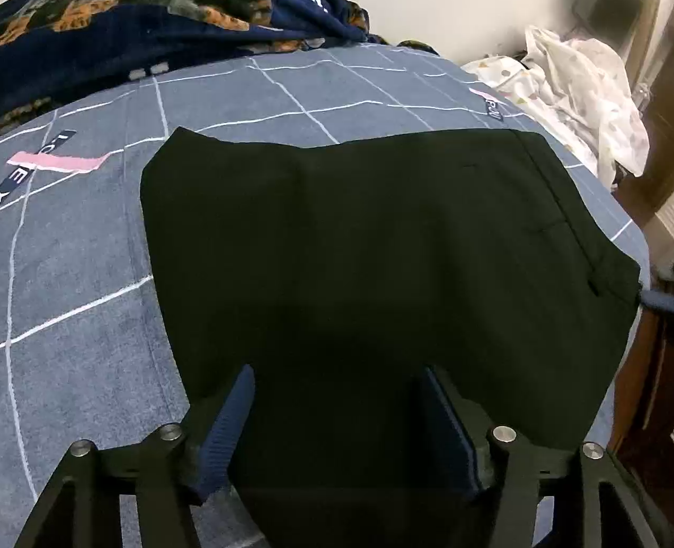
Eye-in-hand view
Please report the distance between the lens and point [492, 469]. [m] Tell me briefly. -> Point [492, 469] sits 0.061 m from the camera.
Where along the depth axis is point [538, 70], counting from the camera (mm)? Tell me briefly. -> The camera is separated from point [538, 70] by 722 mm.
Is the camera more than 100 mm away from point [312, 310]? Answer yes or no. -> yes
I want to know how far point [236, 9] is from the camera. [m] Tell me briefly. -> From the viewpoint of this photo, point [236, 9] is 0.284 m away.
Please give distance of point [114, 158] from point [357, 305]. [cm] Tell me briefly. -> Point [114, 158] and point [357, 305] are 20.3 cm apart.
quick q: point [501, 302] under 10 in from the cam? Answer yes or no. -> yes
